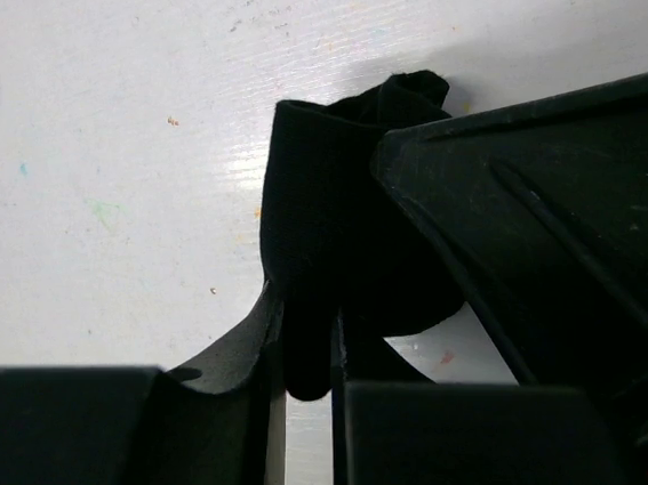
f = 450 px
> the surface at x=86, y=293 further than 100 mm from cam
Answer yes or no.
yes
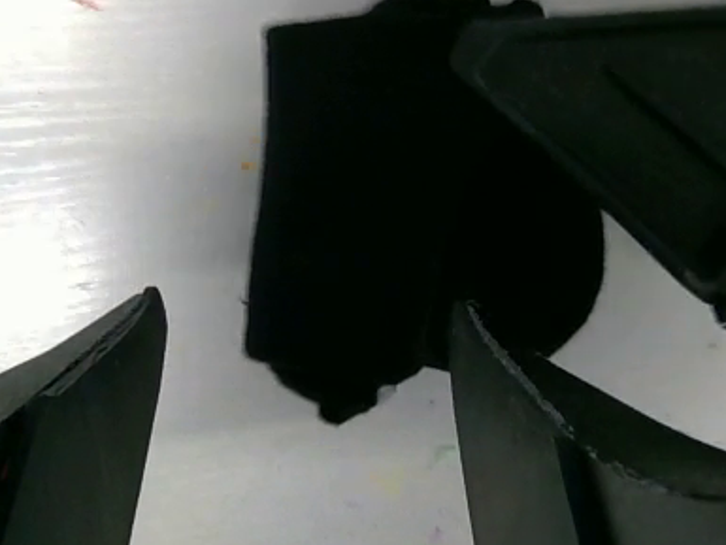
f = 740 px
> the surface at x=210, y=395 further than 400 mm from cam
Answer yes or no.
no
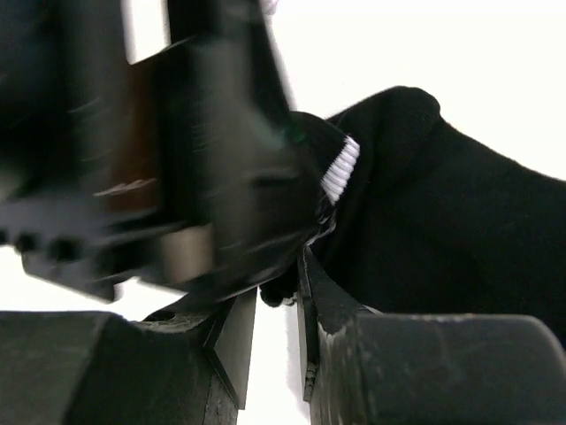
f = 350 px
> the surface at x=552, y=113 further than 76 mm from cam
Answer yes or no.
yes
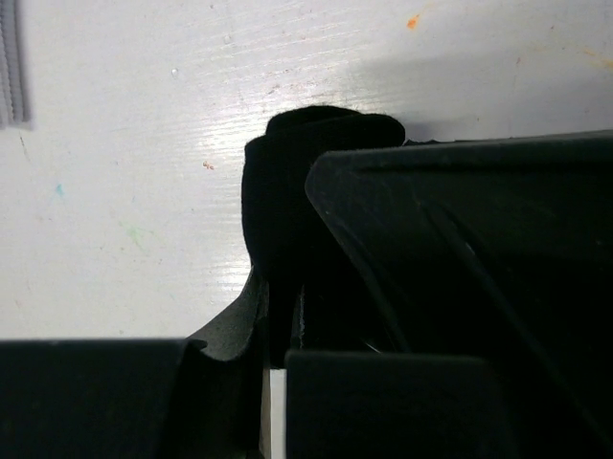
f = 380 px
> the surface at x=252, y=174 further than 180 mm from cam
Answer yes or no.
no
